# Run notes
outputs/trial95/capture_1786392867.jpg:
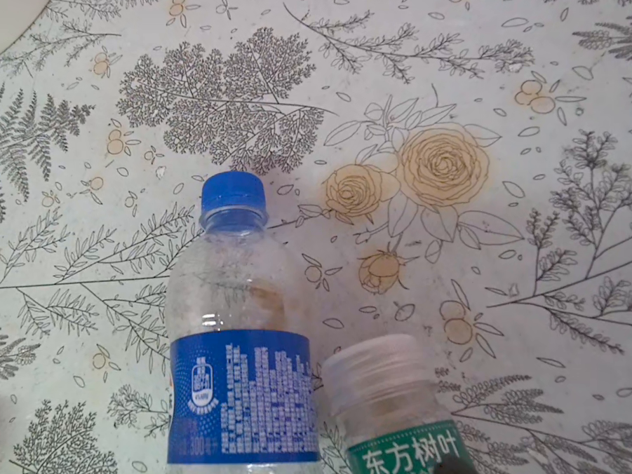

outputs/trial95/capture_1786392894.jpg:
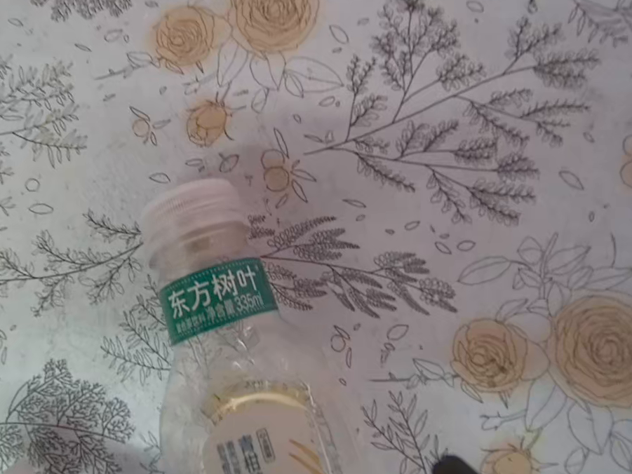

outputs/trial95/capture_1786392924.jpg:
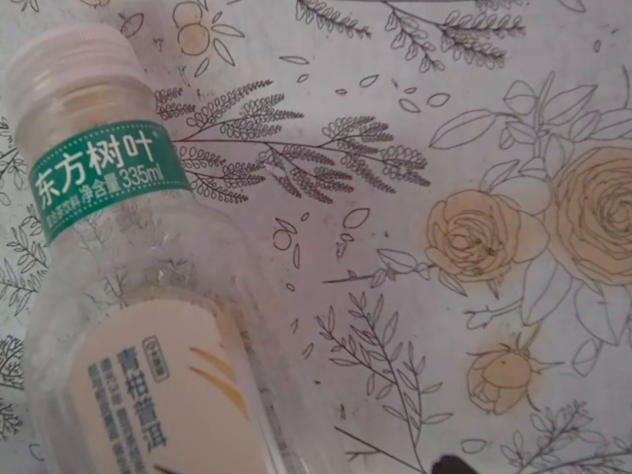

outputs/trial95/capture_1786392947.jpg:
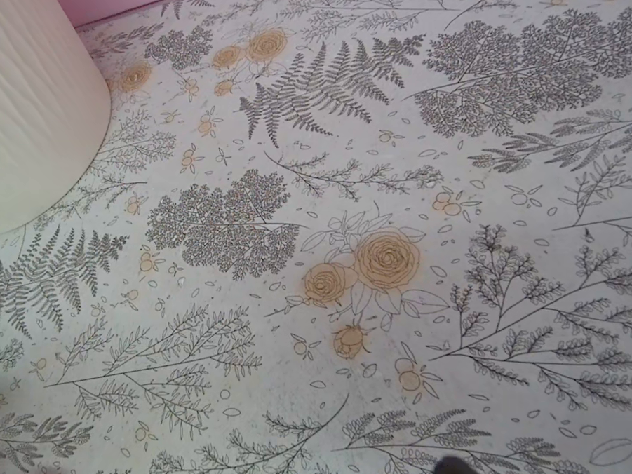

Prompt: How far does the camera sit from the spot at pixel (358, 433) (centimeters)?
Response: about 27.9 cm

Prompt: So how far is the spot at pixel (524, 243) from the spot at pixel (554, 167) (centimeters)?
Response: about 5.4 cm

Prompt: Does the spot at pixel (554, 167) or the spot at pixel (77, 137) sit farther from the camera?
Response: the spot at pixel (77, 137)

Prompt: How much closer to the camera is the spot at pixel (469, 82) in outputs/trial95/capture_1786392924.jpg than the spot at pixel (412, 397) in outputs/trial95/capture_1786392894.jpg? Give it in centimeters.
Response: 4.2 cm

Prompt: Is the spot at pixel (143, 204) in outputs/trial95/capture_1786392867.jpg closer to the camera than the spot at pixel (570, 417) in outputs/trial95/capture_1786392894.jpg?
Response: no

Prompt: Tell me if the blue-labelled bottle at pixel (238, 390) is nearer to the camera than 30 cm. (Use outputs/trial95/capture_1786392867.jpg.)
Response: yes

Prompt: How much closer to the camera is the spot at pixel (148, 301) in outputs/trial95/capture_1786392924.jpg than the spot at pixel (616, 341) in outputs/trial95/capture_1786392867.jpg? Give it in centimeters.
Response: 12.7 cm

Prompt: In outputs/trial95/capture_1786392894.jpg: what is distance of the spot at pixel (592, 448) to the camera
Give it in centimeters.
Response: about 20.7 cm

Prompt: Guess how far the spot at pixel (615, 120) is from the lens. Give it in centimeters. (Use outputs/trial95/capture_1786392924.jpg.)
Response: about 16.4 cm

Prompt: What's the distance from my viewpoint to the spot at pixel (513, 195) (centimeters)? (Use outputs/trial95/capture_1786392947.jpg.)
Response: about 32.9 cm

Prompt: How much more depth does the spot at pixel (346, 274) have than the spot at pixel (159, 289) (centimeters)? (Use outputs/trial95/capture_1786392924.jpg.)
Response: about 6.0 cm

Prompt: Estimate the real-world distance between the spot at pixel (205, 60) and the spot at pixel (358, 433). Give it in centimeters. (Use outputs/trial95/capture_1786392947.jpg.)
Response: about 34.7 cm

